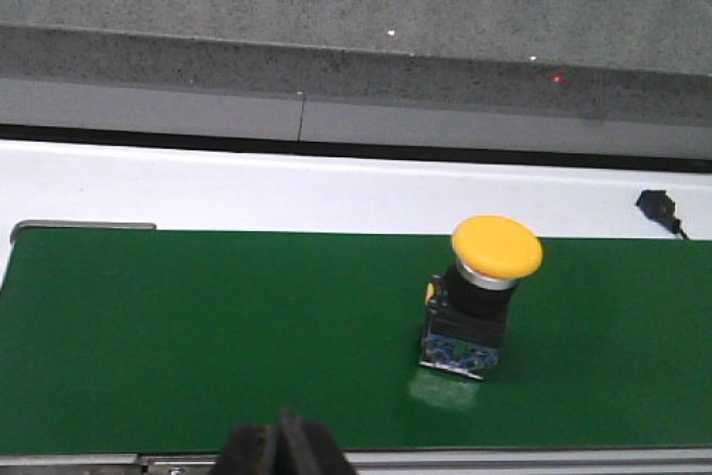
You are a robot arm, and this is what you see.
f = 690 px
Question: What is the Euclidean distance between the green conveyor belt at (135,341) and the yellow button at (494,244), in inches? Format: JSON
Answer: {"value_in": 6.8}

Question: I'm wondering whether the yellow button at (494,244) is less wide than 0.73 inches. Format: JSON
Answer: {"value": false}

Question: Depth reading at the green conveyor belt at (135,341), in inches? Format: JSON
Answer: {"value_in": 13.4}

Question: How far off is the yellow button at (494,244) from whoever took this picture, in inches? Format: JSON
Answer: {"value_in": 12.0}

